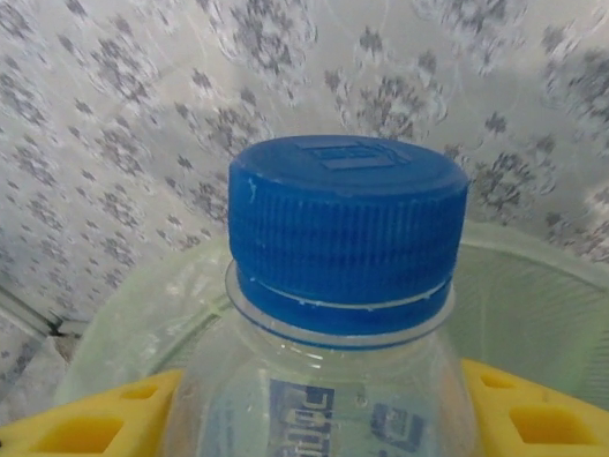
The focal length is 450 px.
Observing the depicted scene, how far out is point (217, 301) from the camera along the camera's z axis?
22.7cm

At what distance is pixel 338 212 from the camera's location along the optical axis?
65 mm

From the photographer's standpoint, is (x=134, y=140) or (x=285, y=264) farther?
(x=134, y=140)

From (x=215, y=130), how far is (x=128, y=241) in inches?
8.79

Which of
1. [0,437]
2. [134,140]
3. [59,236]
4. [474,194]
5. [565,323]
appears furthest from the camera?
[59,236]

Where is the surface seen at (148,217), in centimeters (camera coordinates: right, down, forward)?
(-15.2, -1.1, 43.9)

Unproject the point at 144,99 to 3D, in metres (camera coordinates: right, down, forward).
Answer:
(-0.114, -0.092, 0.320)

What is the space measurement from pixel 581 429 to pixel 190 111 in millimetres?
299

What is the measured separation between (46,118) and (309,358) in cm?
37.7

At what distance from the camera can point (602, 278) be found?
166 millimetres

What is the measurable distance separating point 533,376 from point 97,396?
8.77 inches

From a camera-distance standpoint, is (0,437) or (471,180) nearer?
(0,437)

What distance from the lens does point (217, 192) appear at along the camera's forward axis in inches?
14.89

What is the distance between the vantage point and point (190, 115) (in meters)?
0.320

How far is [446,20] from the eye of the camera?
220mm

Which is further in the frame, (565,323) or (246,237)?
(565,323)

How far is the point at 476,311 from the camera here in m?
0.224

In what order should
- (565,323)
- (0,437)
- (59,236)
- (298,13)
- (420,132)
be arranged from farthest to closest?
1. (59,236)
2. (420,132)
3. (298,13)
4. (565,323)
5. (0,437)

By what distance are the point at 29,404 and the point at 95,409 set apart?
2.282ft

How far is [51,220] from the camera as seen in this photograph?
501 millimetres

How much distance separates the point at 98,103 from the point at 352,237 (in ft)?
1.079

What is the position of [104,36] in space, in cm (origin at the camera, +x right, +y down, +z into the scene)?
(-12.9, -12.4, 28.7)

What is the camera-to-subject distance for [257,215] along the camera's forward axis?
7.0 centimetres
